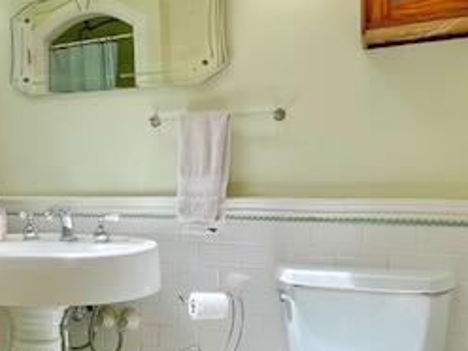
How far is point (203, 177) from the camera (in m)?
1.623
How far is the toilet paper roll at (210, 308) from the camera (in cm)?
146.6
